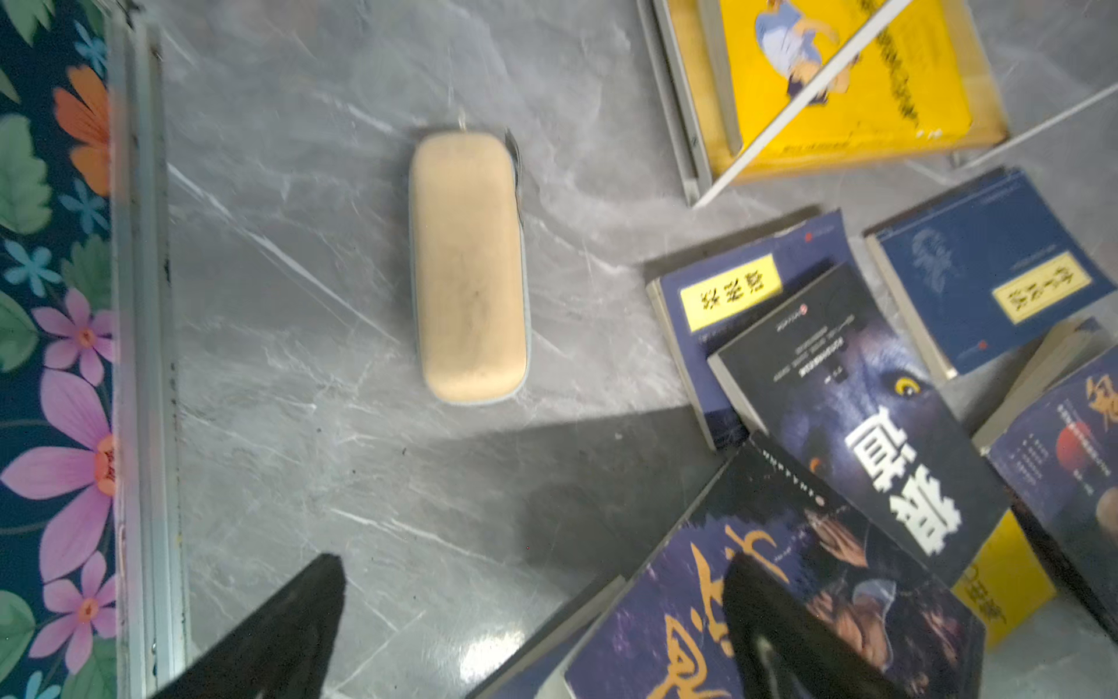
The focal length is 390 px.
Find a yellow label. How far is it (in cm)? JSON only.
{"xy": [724, 295], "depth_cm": 30.3}
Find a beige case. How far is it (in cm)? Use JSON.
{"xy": [467, 241], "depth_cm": 25.6}
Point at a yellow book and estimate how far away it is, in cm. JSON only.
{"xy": [894, 103], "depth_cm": 31.2}
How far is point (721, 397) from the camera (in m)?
0.298
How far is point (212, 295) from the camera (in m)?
0.275
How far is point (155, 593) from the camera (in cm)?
25.9
